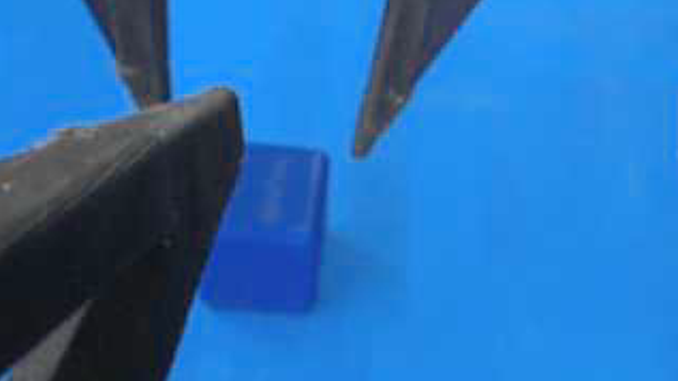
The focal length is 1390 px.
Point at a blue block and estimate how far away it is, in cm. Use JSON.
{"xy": [266, 260], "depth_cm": 43.3}
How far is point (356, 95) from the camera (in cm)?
53.7
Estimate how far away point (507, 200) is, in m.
0.51
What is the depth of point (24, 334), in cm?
9.8
